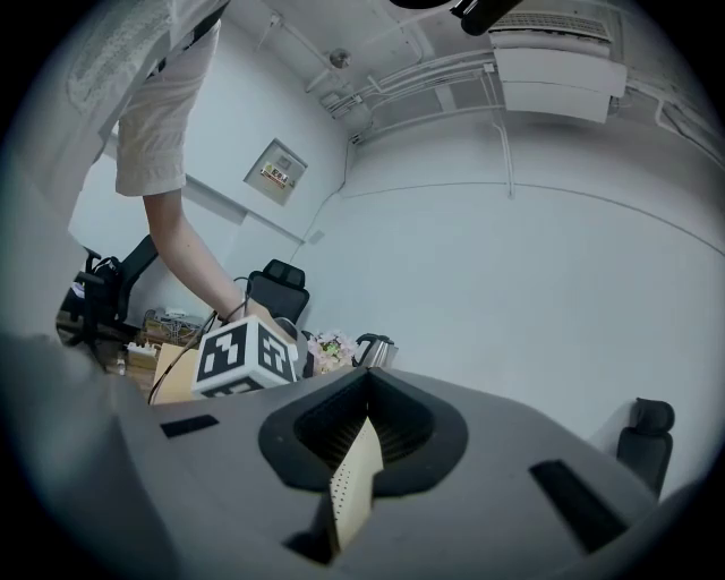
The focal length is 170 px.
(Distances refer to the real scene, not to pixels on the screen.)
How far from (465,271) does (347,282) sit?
81.9cm

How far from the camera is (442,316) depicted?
85.2 cm

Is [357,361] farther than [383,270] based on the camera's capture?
No

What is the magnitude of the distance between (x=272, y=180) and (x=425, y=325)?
67.33 inches

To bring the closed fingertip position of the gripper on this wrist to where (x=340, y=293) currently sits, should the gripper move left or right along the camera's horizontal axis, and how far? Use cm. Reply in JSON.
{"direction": "left", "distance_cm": 17.4}

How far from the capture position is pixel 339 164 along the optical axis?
1.731 m

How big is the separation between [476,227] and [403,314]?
0.670 meters

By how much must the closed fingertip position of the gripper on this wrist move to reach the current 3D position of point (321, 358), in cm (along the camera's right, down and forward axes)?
(-13.3, 18.3, 42.5)

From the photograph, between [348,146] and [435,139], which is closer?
[435,139]

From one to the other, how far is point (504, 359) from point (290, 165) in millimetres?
2164

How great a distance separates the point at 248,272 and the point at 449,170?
1865mm

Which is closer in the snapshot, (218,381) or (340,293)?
(218,381)

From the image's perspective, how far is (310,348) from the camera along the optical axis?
0.564m

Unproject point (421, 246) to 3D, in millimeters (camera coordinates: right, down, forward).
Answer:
(368, -256, 1038)

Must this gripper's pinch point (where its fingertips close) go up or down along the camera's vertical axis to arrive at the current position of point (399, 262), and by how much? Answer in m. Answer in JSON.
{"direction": "up", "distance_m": 0.214}

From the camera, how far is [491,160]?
2.893ft

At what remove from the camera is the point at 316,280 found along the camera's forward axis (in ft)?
5.057

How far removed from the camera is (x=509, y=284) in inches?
27.51

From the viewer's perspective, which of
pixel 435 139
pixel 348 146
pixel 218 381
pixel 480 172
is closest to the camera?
pixel 218 381

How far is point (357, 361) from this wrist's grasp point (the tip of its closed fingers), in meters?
0.680

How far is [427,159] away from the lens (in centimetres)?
120.7

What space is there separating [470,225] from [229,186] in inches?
70.15

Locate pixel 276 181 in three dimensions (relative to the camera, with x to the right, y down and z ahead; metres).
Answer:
(-0.800, -0.971, 1.341)

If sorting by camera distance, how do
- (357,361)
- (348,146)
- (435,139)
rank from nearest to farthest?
(357,361), (435,139), (348,146)

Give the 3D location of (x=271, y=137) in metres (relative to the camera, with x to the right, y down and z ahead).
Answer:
(-0.838, -1.355, 1.149)

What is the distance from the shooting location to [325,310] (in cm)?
135.8

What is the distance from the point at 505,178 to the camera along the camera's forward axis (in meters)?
0.804
